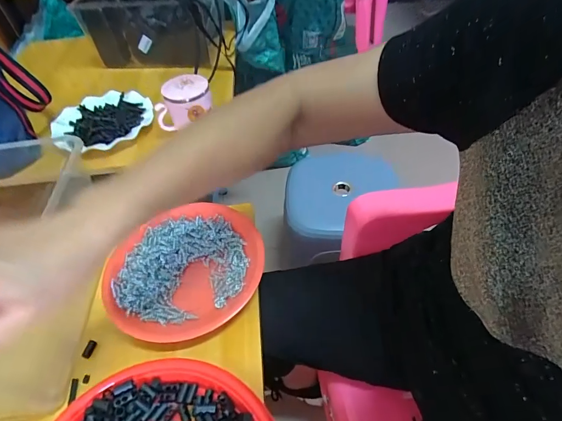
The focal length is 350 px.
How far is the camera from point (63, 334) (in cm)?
39.3

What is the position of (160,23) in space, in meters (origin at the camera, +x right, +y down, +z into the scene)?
(-0.320, -0.496, 0.937)

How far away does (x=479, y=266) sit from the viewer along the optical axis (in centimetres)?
27.3

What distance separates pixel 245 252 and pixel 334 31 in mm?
891

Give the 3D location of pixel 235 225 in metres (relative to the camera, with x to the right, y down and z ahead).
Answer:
(-0.062, 0.020, 0.480)

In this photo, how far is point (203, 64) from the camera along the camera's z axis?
867 mm

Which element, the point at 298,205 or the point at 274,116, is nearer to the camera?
the point at 274,116

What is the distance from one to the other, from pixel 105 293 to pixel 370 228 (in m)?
0.348

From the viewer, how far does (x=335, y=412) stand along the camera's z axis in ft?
1.704

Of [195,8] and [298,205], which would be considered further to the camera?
[298,205]

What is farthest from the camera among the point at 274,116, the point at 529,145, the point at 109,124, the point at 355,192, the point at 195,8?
the point at 355,192

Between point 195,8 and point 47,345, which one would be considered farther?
point 195,8

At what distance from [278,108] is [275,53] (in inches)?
29.10

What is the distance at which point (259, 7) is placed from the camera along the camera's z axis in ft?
3.241

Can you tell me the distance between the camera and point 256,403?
33.1 cm

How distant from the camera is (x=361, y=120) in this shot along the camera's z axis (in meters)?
0.323

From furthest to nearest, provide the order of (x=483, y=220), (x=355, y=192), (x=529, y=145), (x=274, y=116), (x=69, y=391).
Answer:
(x=355, y=192)
(x=69, y=391)
(x=274, y=116)
(x=483, y=220)
(x=529, y=145)

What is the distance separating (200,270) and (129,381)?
0.147m

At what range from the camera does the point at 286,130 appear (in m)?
0.335

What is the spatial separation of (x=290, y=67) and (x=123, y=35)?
580 millimetres

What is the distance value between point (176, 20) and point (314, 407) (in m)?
0.980

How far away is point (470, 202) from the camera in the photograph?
269 mm

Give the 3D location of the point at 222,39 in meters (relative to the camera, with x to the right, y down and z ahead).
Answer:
(-0.130, -0.376, 0.778)
